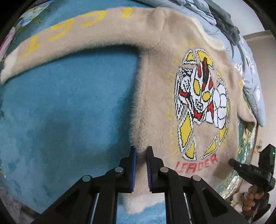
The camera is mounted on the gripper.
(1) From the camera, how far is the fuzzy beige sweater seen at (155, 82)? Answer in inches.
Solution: About 6.4 inches.
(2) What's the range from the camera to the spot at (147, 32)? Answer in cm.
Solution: About 14.6 centimeters.
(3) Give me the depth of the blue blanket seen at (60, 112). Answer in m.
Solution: About 0.123 meters.
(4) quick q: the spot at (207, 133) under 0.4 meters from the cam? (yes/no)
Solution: Yes.
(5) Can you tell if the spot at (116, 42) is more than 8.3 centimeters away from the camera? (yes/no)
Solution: Yes.
